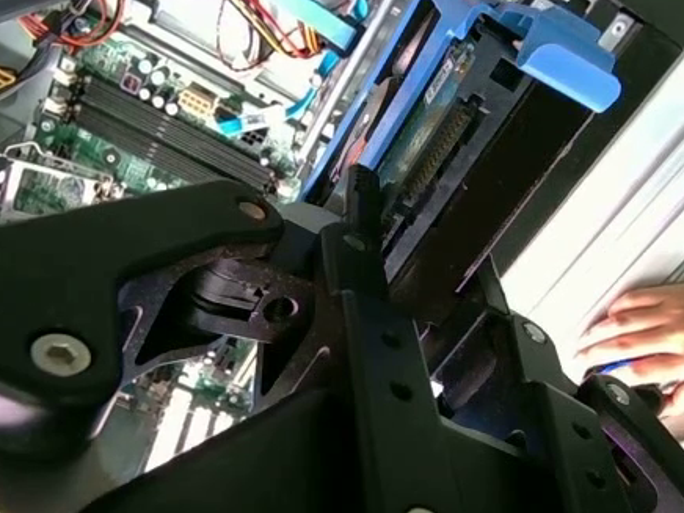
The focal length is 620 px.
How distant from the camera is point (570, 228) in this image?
462 millimetres

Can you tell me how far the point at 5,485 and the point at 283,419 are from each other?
3.1cm

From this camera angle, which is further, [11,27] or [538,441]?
[11,27]

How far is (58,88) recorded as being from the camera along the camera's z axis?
38.6cm

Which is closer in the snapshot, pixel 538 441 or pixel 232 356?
pixel 538 441

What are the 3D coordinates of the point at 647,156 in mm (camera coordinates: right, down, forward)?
(217, -71, 433)

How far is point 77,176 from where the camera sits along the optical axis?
41.7cm

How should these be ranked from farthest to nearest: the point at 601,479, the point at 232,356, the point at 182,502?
the point at 232,356
the point at 601,479
the point at 182,502

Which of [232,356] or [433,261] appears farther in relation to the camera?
[232,356]

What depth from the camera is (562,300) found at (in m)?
0.494

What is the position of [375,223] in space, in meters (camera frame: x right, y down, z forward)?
(0.007, -0.007, 0.133)

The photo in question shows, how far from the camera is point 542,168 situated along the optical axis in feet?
0.410

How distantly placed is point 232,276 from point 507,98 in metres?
0.064

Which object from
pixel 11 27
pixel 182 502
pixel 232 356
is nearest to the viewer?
pixel 182 502

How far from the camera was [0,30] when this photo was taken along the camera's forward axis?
395 mm

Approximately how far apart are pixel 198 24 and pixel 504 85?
31.2 centimetres

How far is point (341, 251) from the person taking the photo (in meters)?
0.117

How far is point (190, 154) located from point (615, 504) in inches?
14.80

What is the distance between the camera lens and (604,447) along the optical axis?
3.58 inches

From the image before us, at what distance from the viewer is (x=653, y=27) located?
227mm

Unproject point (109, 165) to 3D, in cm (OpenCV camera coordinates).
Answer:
(-15.7, -6.1, 42.7)

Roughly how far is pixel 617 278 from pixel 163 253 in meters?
0.461

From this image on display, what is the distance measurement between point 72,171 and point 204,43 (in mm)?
123
